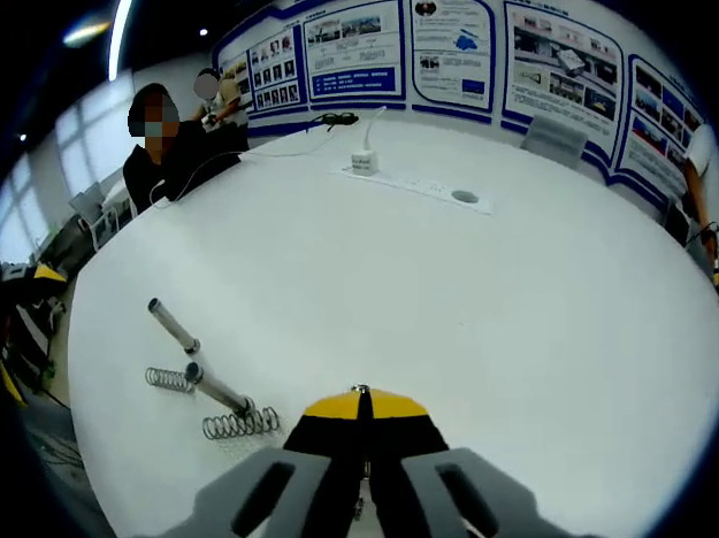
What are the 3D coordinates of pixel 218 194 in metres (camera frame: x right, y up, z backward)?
(-0.283, 0.150, -0.408)

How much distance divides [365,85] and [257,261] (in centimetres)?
235.4

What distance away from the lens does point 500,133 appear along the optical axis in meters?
1.442

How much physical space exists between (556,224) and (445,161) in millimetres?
264

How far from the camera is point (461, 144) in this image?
57.9 cm

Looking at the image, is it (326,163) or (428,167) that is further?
(326,163)

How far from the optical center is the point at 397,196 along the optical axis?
0.324 meters

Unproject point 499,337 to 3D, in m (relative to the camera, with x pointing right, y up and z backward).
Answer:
(0.105, -0.051, -0.155)

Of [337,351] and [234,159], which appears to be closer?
[337,351]

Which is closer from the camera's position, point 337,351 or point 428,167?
point 337,351

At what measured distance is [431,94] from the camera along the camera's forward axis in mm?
1558

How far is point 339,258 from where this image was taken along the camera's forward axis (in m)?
0.232

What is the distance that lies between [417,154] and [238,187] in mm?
379

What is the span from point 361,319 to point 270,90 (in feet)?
11.425

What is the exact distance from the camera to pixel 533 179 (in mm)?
398

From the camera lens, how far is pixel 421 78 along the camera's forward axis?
150.1 centimetres

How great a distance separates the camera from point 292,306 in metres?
0.192
